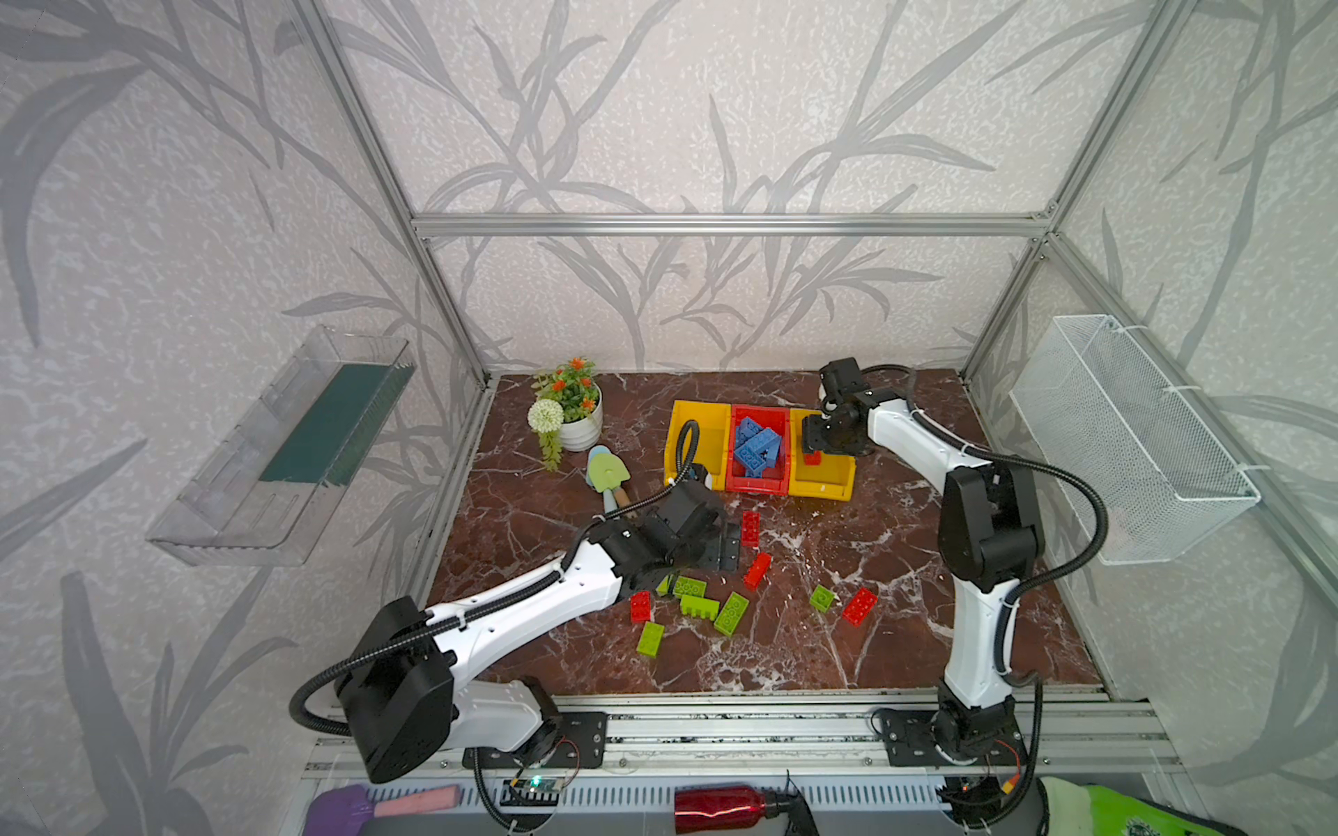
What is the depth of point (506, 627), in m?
0.457
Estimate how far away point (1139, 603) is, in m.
0.799
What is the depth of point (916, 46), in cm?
76.7
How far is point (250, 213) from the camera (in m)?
0.646
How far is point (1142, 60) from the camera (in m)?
0.752
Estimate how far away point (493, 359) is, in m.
1.235
